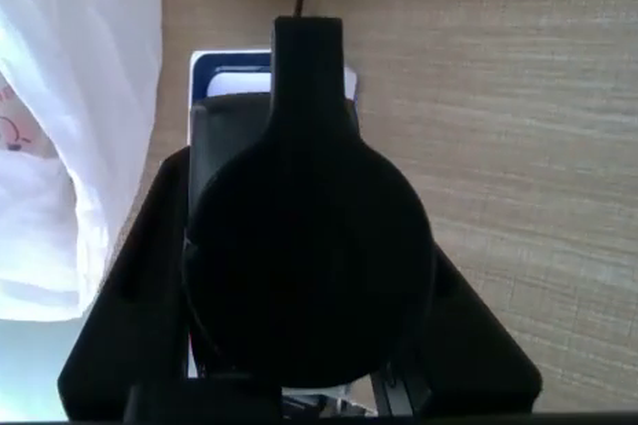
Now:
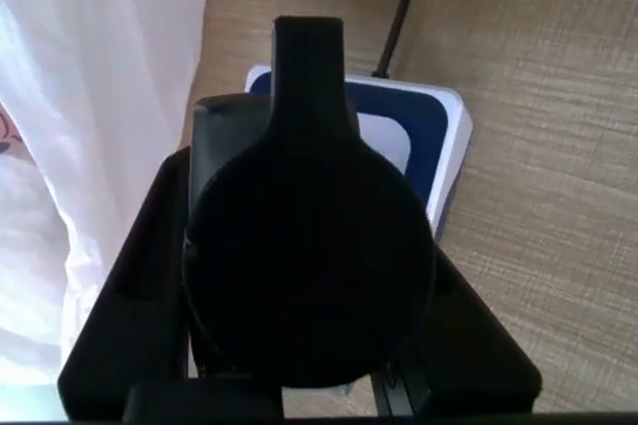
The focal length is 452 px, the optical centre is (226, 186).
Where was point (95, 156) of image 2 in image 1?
[89, 134]
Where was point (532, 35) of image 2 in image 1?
[393, 8]
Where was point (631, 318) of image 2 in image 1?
[478, 195]
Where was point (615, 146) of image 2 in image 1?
[453, 78]
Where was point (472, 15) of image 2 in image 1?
[352, 0]
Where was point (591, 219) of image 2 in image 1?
[446, 131]
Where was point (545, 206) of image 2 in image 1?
[415, 128]
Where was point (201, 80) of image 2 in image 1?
[163, 76]
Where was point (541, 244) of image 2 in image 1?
[416, 155]
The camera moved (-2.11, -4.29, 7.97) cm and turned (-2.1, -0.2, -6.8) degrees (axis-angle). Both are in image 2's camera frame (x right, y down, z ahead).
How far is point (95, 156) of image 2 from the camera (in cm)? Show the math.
Match in image 1: (89, 134)
Lens distortion: small
With the camera's turn undone = (89, 134) rotated by (2.1, 0.2, 6.8) degrees = (98, 101)
Parallax in y = 101 - 156 = -55 px
Pixels from centre = 101 - 186 = -85 px
Depth = (focal length × move down - pixels from centre × move ahead) / parallax = (452 × (-4.29) - (-85) × 7.97) / (-55) = (-1939.08 - (-677.45)) / (-55) = -1261.63 / (-55) = 22.9 cm
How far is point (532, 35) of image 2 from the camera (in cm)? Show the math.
Match in image 1: (393, 8)
Lens distortion: small
With the camera's turn undone = (393, 8) rotated by (2.1, 0.2, 6.8) degrees = (418, 10)
Parallax in x = 418 - 532 = -114 px
Pixels from centre = 418 - 226 = 192 px
Depth = (focal length × move right - pixels from centre × move ahead) / parallax = (452 × (-2.11) - 192 × 7.97) / (-114) = (-953.72 - 1530.24) / (-114) = -2483.96 / (-114) = 21.8 cm
